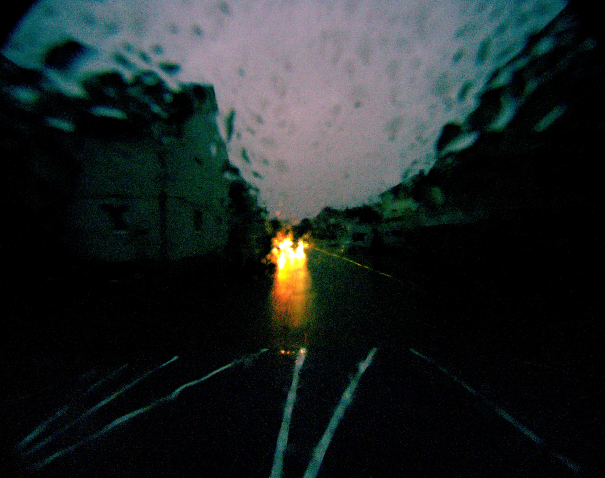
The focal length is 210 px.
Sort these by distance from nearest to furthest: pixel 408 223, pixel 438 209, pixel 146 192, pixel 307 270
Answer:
pixel 146 192 < pixel 307 270 < pixel 438 209 < pixel 408 223

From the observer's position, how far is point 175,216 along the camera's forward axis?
30.0 feet

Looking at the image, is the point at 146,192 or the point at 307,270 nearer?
the point at 146,192

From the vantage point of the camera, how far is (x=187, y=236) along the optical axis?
10063 millimetres

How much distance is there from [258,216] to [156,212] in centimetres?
2888

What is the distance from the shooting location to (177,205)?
9258mm

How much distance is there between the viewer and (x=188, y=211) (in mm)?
10173

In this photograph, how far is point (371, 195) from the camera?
218ft

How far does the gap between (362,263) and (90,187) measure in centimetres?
1387

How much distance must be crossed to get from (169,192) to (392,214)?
37004mm

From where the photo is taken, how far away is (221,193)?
15.1 meters

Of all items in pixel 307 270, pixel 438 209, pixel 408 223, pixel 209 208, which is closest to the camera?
pixel 307 270

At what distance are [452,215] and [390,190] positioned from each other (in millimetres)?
28817

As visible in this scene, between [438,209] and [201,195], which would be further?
[438,209]

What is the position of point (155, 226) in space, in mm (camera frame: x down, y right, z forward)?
(-629, -6259, 8977)

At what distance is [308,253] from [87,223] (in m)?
19.5

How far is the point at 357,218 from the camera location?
155 ft

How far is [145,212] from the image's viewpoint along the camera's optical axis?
895 cm

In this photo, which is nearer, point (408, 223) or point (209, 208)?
point (209, 208)

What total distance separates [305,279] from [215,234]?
7.91 metres

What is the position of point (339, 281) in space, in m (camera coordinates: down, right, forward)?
(1.58, 1.38, 8.35)

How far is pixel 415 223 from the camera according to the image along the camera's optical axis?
19575mm

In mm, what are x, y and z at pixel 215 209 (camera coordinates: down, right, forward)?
(-2019, -5715, 13711)
